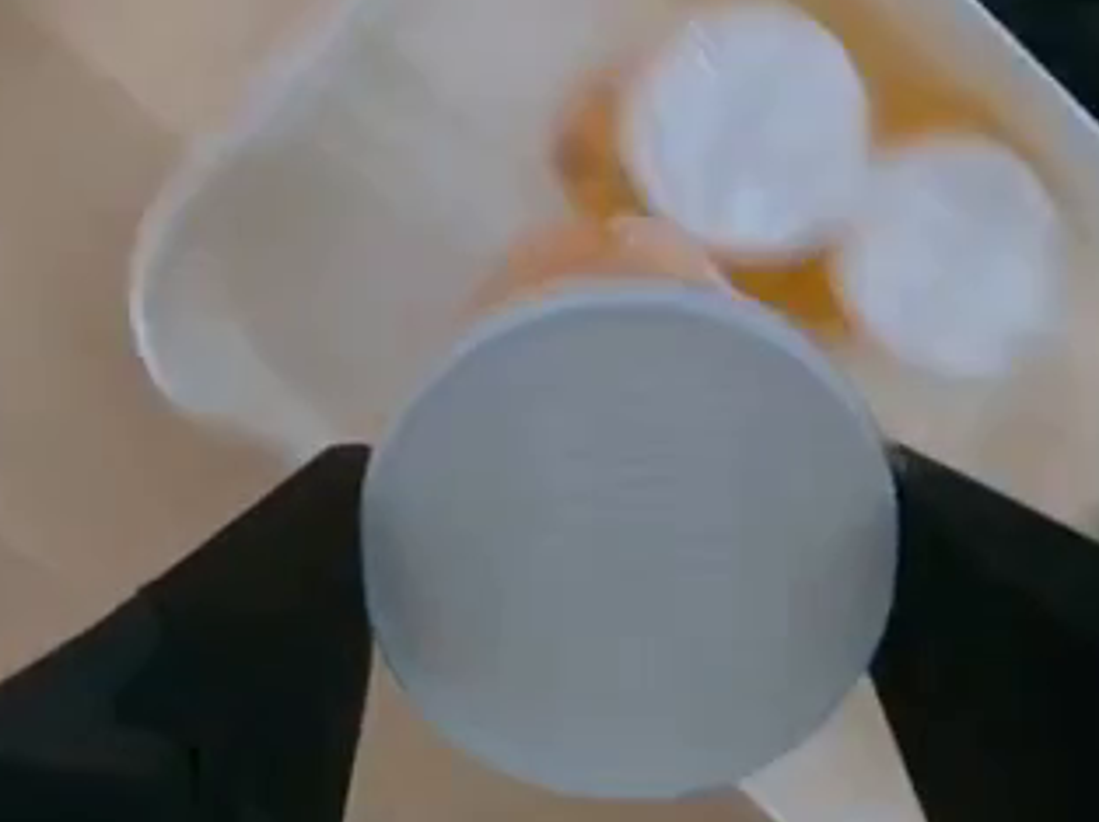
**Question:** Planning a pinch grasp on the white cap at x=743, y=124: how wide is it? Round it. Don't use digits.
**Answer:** four centimetres

